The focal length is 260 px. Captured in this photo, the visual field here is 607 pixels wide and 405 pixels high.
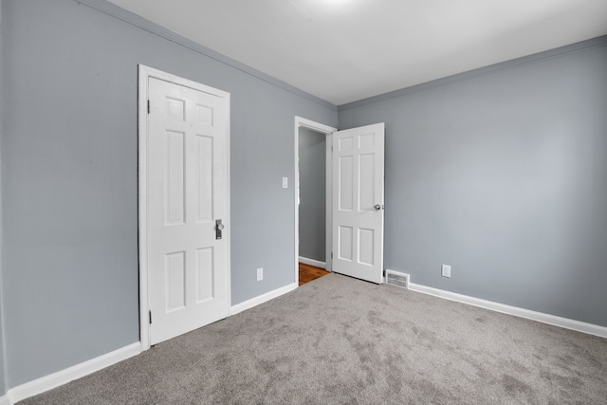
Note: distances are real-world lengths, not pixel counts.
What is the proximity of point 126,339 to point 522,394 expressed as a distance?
2625 millimetres

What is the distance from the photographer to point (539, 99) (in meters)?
2.43

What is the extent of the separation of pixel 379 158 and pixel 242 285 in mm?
2241

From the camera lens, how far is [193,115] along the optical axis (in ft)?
7.28

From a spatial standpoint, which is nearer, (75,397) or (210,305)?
(75,397)

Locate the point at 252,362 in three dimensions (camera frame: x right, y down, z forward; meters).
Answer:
(-0.36, 1.13, 1.83)

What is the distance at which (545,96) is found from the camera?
240 cm

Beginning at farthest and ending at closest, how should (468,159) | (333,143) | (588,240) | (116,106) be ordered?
(333,143) > (468,159) > (588,240) > (116,106)

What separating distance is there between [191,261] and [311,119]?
90.1 inches

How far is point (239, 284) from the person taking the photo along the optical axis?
8.63 feet

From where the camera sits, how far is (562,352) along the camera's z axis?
6.45 ft

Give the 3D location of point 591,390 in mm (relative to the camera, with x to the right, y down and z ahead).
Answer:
(1772, 1156, 1592)

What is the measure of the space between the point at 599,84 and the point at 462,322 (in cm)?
236

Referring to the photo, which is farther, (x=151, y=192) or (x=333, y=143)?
(x=333, y=143)

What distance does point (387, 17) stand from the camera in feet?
6.30

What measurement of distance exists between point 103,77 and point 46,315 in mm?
1562

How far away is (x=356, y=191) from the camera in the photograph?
3.55 metres

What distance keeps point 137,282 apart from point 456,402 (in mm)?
2237

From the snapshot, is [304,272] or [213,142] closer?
[213,142]

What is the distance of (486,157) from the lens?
8.89 ft

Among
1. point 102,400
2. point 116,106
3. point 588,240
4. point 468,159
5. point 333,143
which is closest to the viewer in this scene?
point 102,400

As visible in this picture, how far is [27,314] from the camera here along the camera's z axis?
1505mm

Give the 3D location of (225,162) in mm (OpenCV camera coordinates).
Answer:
(-737, -375, 2436)
